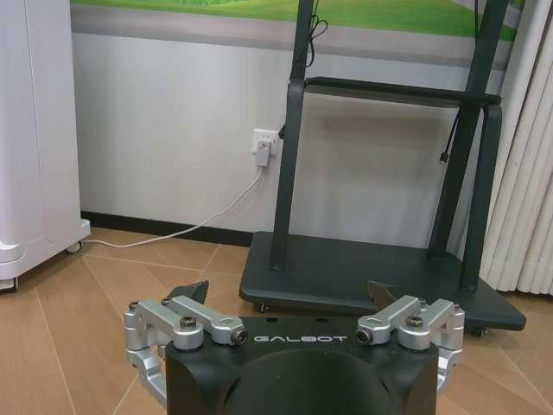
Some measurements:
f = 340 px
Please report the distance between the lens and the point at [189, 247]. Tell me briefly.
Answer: The camera sees the point at [189, 247] at a depth of 122.8 centimetres.
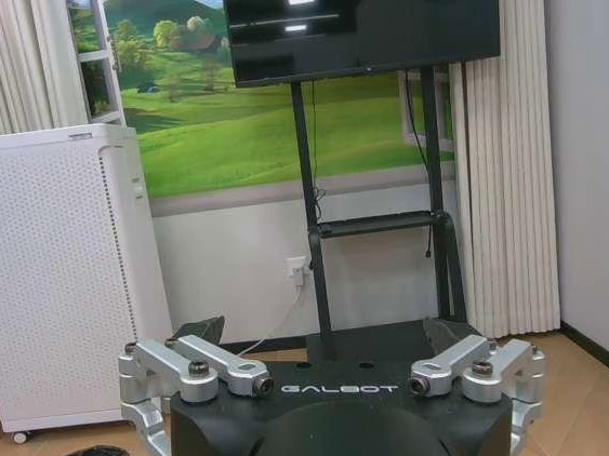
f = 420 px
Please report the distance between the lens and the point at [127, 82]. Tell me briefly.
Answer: The camera sees the point at [127, 82] at a depth of 178.1 centimetres.
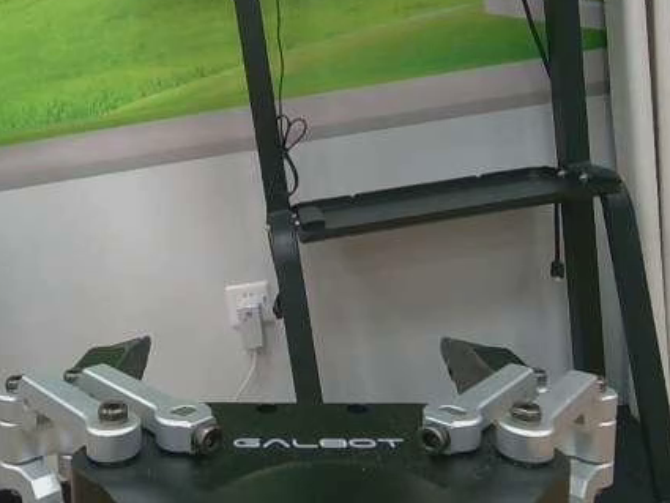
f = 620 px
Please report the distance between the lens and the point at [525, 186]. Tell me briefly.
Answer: The camera sees the point at [525, 186] at a depth of 102.1 centimetres.
